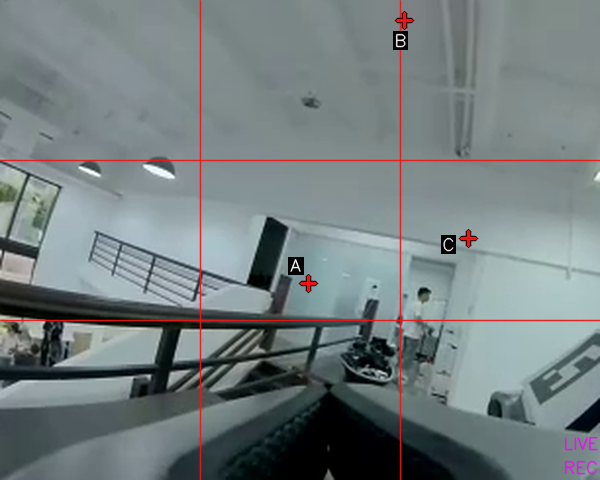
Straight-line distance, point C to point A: 300 cm.
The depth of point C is 326 cm.
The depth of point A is 546 cm.
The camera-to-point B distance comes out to 210 cm.
